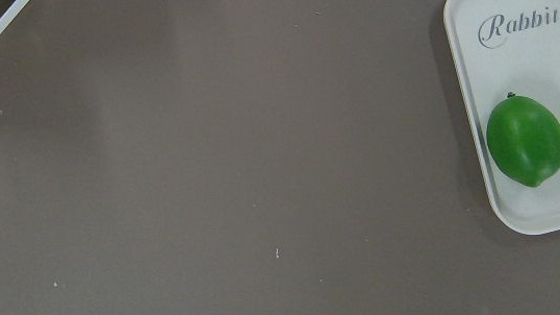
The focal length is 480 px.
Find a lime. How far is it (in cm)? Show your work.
Location: (525, 141)
Endpoints: (497, 167), (551, 113)
Span in pixels = sqrt((551 - 497)^2 + (167 - 113)^2) = 76 px
Actual span: about 5.8 cm
Depth = focal length * actual span / span in pixels = 480 * 5.8 / 76 = 36.6 cm
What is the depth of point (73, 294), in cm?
40.6
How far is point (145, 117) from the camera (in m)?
0.418
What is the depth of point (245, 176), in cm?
41.4
